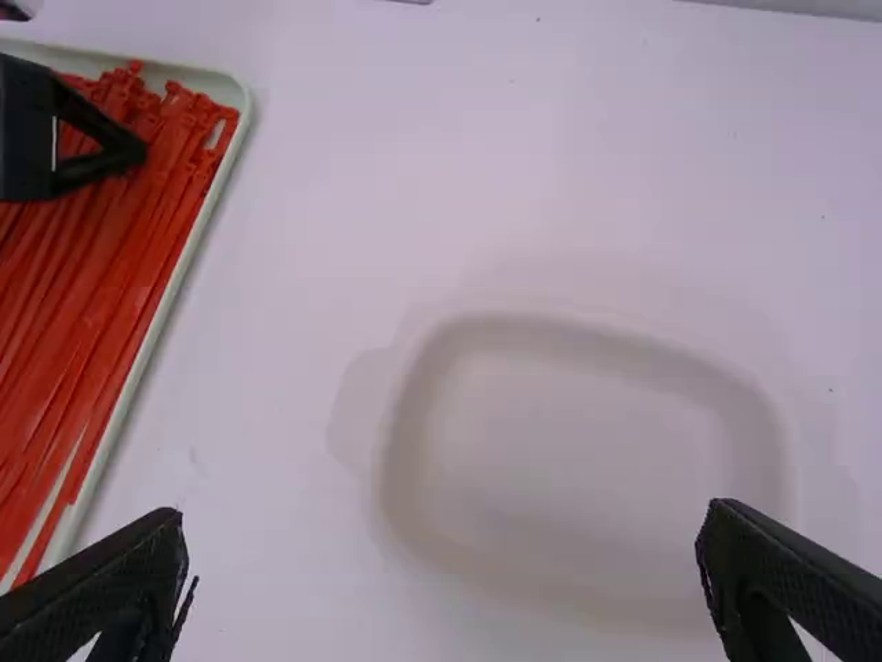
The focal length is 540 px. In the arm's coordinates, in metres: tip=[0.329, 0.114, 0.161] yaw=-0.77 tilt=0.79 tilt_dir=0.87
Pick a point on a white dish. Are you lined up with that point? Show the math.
White dish: at (579, 457)
Going straight down, the gripper lands at: (476, 527)
Offset right in the picture: about 0.056 m
Offset up in the picture: about 0.035 m
Picture right, in the arm's axes = (cos(yaw), sin(yaw)) = (cos(-0.77), sin(-0.77)) = (0.718, -0.696)
Picture up, in the arm's axes = (-sin(yaw), cos(yaw)) = (0.696, 0.718)
Move = offset right * picture right + offset up * picture up = 0.056 * (0.718, -0.696) + 0.035 * (0.696, 0.718) = (0.065, -0.014) m
Target = tip + move = (0.329, 0.114) + (0.065, -0.014) = (0.394, 0.100) m
Distance to move = sqrt(0.065^2 + (-0.014)^2) = 0.066 m
Lined up (within 0.02 m)? 0.066 >= 0.02, so no
